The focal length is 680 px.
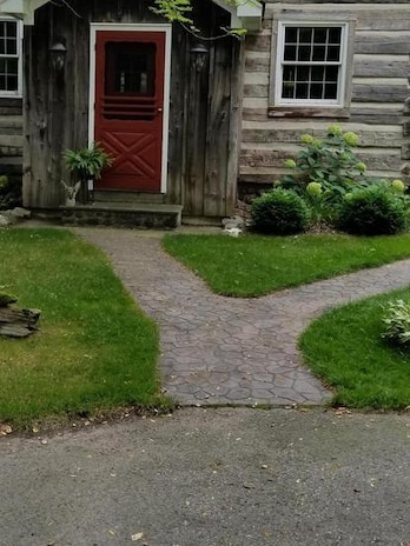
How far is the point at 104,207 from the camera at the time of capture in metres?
10.2

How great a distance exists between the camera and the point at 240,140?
40.1ft

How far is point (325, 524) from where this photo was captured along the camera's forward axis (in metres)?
3.35

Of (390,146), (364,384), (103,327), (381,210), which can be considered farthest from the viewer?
(390,146)

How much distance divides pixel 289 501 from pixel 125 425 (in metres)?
1.21

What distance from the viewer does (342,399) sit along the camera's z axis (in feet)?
15.6

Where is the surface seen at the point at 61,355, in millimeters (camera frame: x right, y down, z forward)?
(-1112, 643, 5222)

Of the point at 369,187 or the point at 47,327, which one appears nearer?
the point at 47,327

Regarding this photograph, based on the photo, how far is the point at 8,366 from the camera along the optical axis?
16.3 feet

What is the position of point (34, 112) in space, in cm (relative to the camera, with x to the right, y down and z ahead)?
(-268, -253, 1034)

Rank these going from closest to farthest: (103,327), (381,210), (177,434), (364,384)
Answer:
(177,434), (364,384), (103,327), (381,210)

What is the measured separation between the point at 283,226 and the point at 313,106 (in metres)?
3.17

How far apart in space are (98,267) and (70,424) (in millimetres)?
3610

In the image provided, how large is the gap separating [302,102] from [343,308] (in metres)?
6.55

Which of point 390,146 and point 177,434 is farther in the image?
point 390,146

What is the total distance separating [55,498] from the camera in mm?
3426

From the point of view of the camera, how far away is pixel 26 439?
4040mm

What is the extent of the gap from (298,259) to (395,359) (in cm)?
316

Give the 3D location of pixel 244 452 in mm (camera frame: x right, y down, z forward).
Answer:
(219, 1028, 4013)

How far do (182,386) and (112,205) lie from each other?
5.91 m

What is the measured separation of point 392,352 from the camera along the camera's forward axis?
5.60 meters

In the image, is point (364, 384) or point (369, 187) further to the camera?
point (369, 187)

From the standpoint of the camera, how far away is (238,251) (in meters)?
8.87
